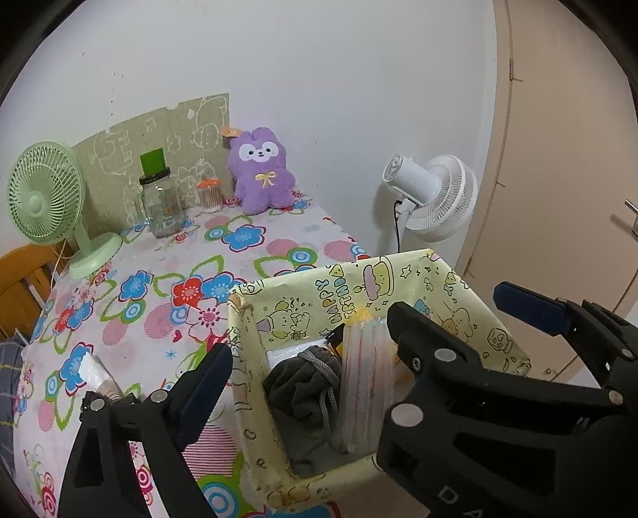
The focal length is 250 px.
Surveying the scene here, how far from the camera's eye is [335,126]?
58.8 cm

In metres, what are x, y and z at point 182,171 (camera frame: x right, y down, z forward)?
(-0.345, -0.268, 0.498)

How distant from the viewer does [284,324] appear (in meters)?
0.21

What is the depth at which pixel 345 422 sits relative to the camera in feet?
0.48

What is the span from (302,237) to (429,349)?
37.2 centimetres

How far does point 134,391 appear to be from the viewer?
0.19 m

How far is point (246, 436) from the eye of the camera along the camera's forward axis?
10.0cm

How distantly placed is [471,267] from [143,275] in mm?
1341

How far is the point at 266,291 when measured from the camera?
19.0 centimetres

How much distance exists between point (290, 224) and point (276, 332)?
292mm

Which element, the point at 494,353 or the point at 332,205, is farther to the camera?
the point at 332,205

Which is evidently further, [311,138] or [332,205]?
[332,205]

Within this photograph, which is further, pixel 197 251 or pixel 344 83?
pixel 344 83

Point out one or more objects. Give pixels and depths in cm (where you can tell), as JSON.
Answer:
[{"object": "door", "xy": [558, 159]}, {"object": "purple plush", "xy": [260, 171], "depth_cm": 47.4}, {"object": "white floor fan", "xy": [434, 199], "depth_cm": 61.9}, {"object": "glass jar", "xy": [161, 203]}, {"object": "clear striped packet", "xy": [364, 382]}, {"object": "yellow cartoon-print box", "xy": [399, 279], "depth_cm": 22.8}]

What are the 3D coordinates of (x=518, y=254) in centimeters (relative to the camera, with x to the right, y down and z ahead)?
(85.6, -10.6, 81.3)

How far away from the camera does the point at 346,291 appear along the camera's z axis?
216 millimetres

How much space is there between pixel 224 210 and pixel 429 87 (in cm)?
76.6

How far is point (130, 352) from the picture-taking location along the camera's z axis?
23.3cm
